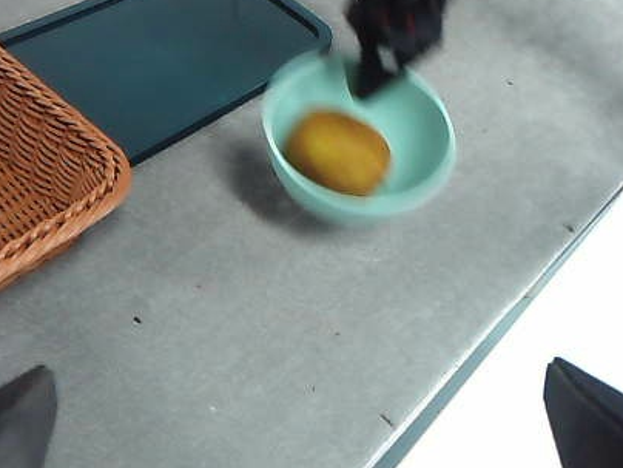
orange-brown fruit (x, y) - (338,150)
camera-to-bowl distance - 48 centimeters
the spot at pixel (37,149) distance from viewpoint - 44 centimeters
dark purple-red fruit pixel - Not found
